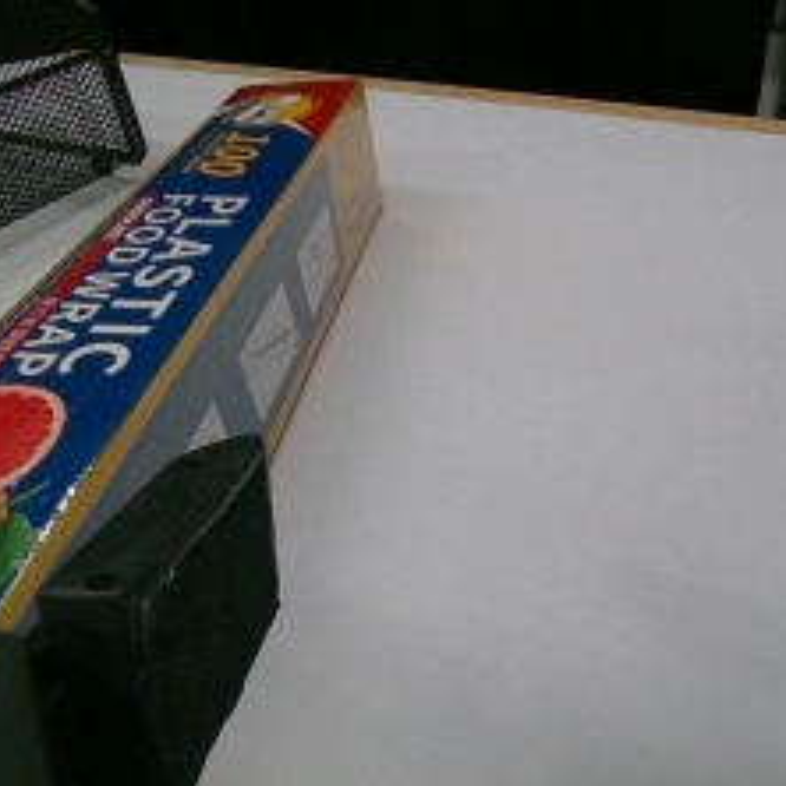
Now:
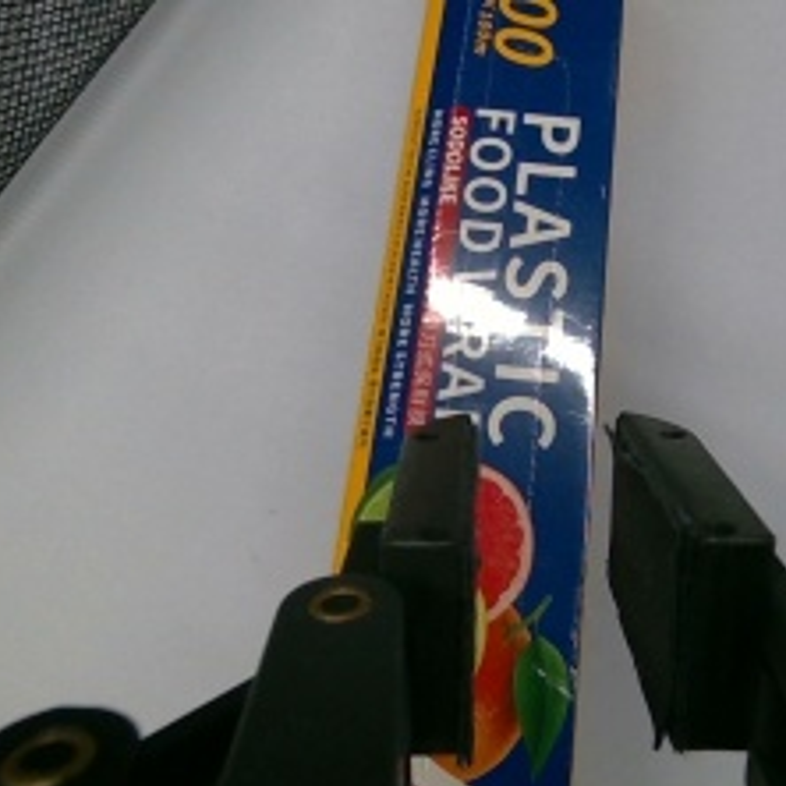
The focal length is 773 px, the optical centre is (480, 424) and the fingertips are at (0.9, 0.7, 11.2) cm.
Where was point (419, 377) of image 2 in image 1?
[14, 333]
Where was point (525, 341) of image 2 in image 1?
[133, 311]
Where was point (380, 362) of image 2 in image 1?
out of view
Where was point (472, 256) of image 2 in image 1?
[112, 265]
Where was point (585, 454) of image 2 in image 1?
[151, 381]
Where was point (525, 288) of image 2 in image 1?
[150, 281]
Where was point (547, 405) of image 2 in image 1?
[128, 347]
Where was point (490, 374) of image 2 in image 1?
[85, 330]
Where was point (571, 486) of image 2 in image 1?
[122, 402]
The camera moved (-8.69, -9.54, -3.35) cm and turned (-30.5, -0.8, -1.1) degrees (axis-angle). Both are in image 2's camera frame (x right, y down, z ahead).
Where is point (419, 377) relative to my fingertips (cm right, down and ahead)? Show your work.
Match in image 1: (14, 333)
Lens distortion: small
Without the rotation = (14, 333) rotated by (30.5, 0.8, 1.1) degrees = (-78, -172)
Shift in y = -172 - 377 = -549 px
Pixels from centre = -172 - 424 = -596 px
Depth = (focal length * move down - pixels from centre * move ahead) / shift = (773 * (-9.54) - (-596) * (-3.35)) / (-549) = (-7374.42 - 1996.6) / (-549) = -9371.02 / (-549) = 17.1 cm
Right of the camera = (x - centre x) * depth / focal length = (419 - 480) * 17.1 / 773 = -1.3 cm
Down from the camera = (y - centre y) * depth / focal length = (377 - 424) * 17.1 / 773 = -1.0 cm
From the fingertips = (right, down, depth) - fingertips = (-1.3, -1.0, 17.1) - (0.9, 0.7, 11.2) = (-2.2, -1.7, 5.9) cm
Between the fingers? no
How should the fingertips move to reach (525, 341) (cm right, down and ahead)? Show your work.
Match in image 1: (133, 311)
Lens distortion: small
Without the rotation = (133, 311) rotated by (30.5, 0.8, 1.1) degrees = (61, -204)
Shift in y = -204 - 341 = -545 px
Pixels from centre = -204 - 424 = -628 px
Depth = (focal length * move down - pixels from centre * move ahead) / shift = (773 * (-9.54) - (-628) * (-3.35)) / (-545) = (-7374.42 - 2103.8) / (-545) = -9478.22 / (-545) = 17.4 cm
Right of the camera = (x - centre x) * depth / focal length = (525 - 480) * 17.4 / 773 = 1.0 cm
Down from the camera = (y - centre y) * depth / focal length = (341 - 424) * 17.4 / 773 = -1.9 cm
From the fingertips = (right, down, depth) - fingertips = (1.0, -1.9, 17.4) - (0.9, 0.7, 11.2) = (0.1, -2.6, 6.2) cm
Between the fingers? no
